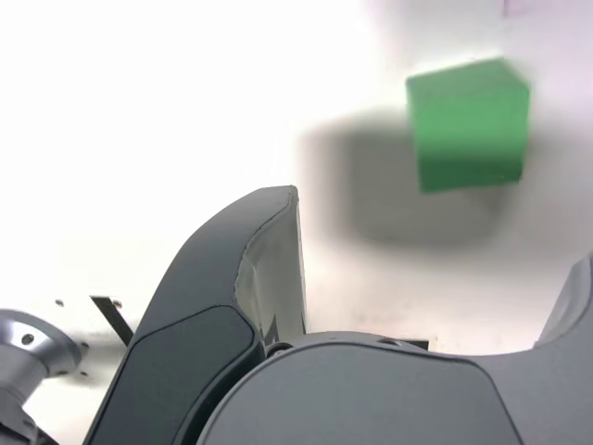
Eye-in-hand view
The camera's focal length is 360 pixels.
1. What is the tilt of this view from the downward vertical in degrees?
38 deg.
